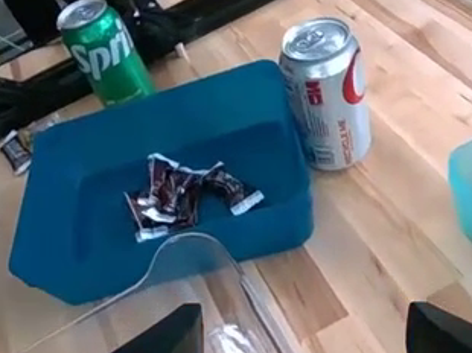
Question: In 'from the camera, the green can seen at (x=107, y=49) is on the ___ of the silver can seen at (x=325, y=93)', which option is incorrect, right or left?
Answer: right

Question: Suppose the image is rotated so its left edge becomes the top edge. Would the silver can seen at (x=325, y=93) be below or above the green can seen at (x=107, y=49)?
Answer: below

